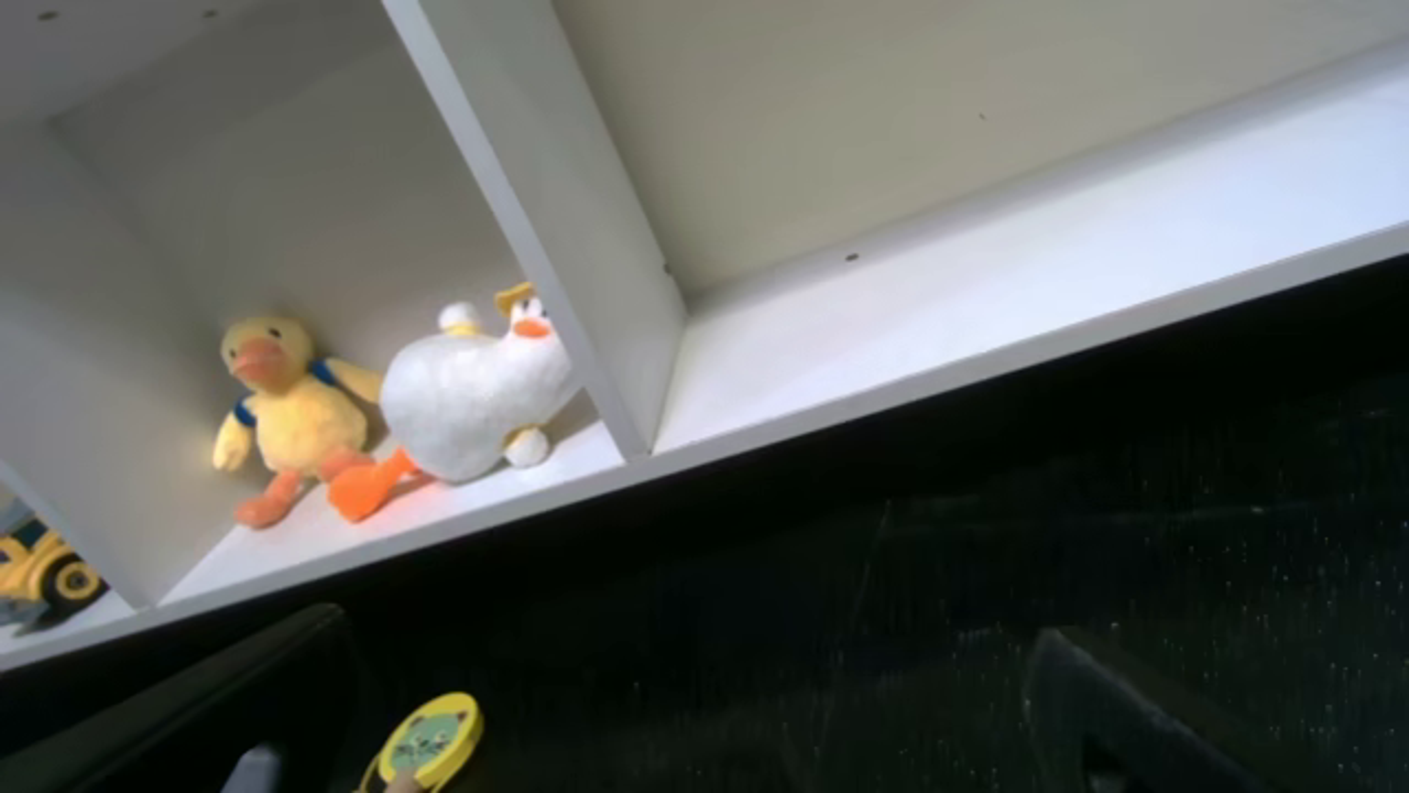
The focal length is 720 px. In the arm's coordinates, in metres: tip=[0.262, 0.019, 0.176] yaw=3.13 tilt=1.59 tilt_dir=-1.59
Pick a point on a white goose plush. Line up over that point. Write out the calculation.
White goose plush: pixel (476, 397)
Where the gripper would land: below the image
Gap right in the image ~ -0.140 m
Gap up in the image ~ 0.239 m
Image right, in the arm's axes = (cos(yaw), sin(yaw)) = (cos(3.13), sin(3.13)) = (-1.000, 0.012)
Image up, in the arm's axes = (-sin(yaw), cos(yaw)) = (-0.012, -1.000)
Move = gap right * image right + gap up * image up = -0.140 * (-1.000, 0.012) + 0.239 * (-0.012, -1.000) = (0.137, -0.241) m
Target = tip + move = (0.262, 0.019) + (0.137, -0.241) = (0.399, -0.222) m
Distance to move = sqrt(0.137**2 + (-0.241)**2) = 0.277 m
Lined up before the move (within 0.02 m)? 0.277 >= 0.02, so no
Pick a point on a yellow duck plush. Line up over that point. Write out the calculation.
Yellow duck plush: pixel (280, 408)
Where the gripper would land: below the image
Gap right in the image ~ -0.306 m
Gap up in the image ~ 0.324 m
Image right, in the arm's axes = (cos(yaw), sin(yaw)) = (cos(3.13), sin(3.13)) = (-1.000, 0.012)
Image up, in the arm's axes = (-sin(yaw), cos(yaw)) = (-0.012, -1.000)
Move = gap right * image right + gap up * image up = -0.306 * (-1.000, 0.012) + 0.324 * (-0.012, -1.000) = (0.302, -0.328) m
Target = tip + move = (0.262, 0.019) + (0.302, -0.328) = (0.564, -0.309) m
Distance to move = sqrt(0.302**2 + (-0.328)**2) = 0.446 m
Lined up before the move (within 0.02 m)? 0.446 >= 0.02, so no
